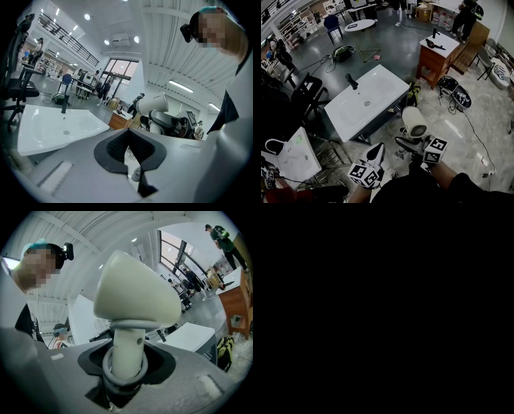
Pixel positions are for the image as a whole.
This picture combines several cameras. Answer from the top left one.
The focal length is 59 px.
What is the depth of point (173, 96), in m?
3.287
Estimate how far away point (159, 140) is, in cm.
6.0
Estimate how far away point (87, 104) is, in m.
2.255
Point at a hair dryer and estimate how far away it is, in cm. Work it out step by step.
Pixel: (152, 106)
Edge pixels: (136, 109), (167, 101)
Apparent size = √((167 - 136)² + (109 - 101)²) = 32 px
Physical size ≈ 10.4 cm
Depth = focal length · physical size / apparent size = 59 · 10.4 / 32 = 19.2 cm
